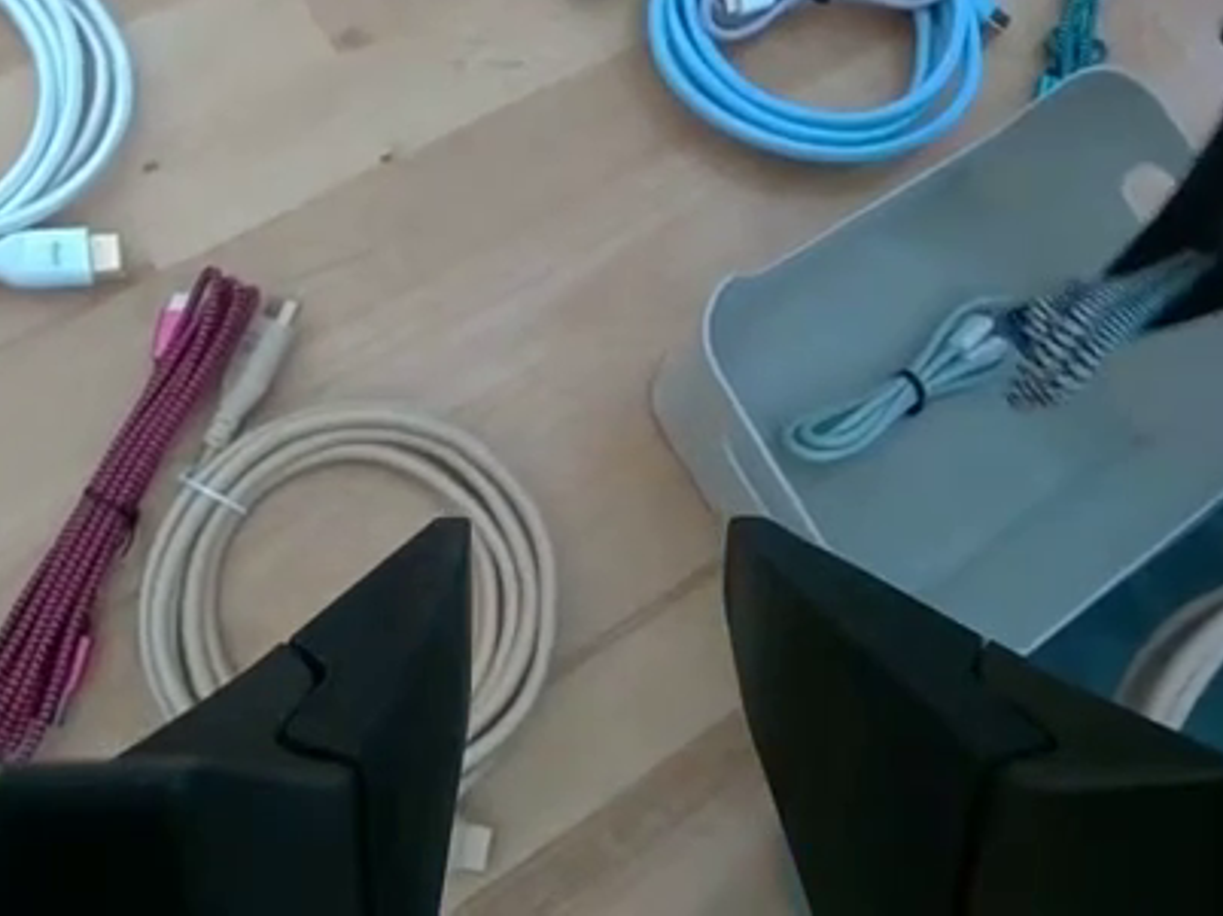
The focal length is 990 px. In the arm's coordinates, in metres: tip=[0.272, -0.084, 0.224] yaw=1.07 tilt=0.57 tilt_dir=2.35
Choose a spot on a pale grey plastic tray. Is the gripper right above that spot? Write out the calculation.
Pale grey plastic tray: at (1005, 506)
Going straight down, the gripper lands at: (409, 566)
Gap right in the picture ≈ 0.228 m
Gap up in the picture ≈ 0.022 m
Picture right, in the arm's axes = (cos(yaw), sin(yaw)) = (cos(1.07), sin(1.07)) = (0.480, 0.877)
Picture up, in the arm's axes = (-sin(yaw), cos(yaw)) = (-0.877, 0.480)
Move = gap right * picture right + gap up * picture up = 0.228 * (0.480, 0.877) + 0.022 * (-0.877, 0.480) = (0.090, 0.211) m
Target = tip + move = (0.272, -0.084) + (0.090, 0.211) = (0.362, 0.127) m
Distance to move = sqrt(0.090^2 + 0.211^2) = 0.229 m
Lined up (within 0.02 m)? 0.229 >= 0.02, so no
